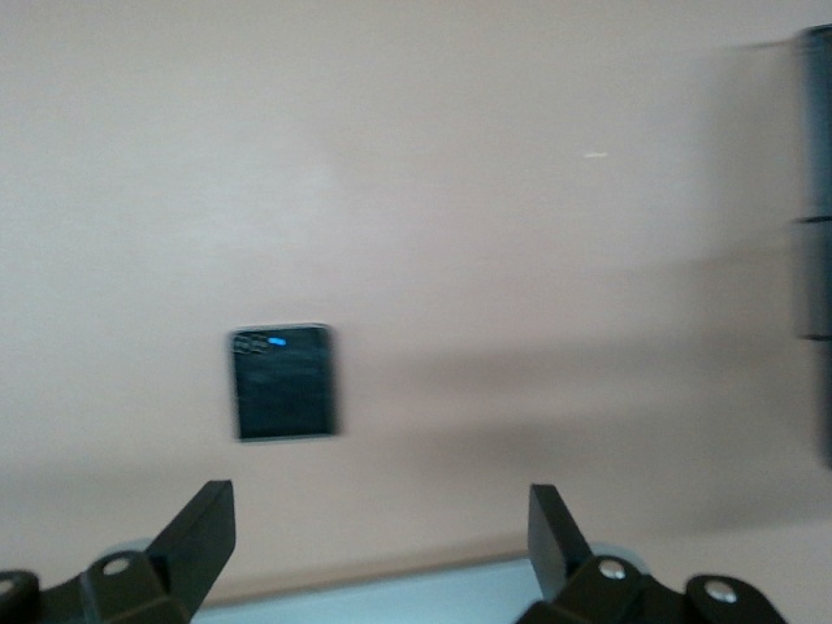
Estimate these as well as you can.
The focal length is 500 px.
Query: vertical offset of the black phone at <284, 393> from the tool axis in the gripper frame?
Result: 0.9 in down.
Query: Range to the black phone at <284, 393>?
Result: About 14.5 in.
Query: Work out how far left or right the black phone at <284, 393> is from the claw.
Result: 3.4 in to the left.
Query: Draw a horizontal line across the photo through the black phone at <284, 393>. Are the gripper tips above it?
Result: No.
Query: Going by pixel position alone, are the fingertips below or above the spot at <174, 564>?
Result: Above.
